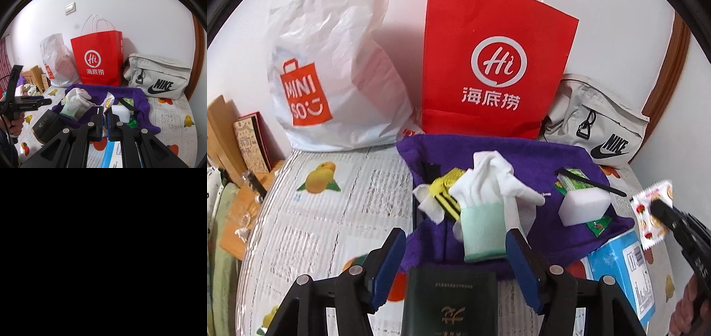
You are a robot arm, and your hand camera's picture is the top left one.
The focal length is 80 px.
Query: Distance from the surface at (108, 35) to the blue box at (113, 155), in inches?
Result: 14.5 inches.
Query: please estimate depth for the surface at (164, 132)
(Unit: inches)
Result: 7.1 inches.
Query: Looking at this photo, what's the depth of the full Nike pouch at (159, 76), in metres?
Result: 0.262 metres.
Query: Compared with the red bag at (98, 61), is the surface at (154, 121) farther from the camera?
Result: No.
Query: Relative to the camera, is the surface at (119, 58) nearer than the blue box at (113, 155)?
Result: No.
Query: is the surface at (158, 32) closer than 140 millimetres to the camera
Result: No.
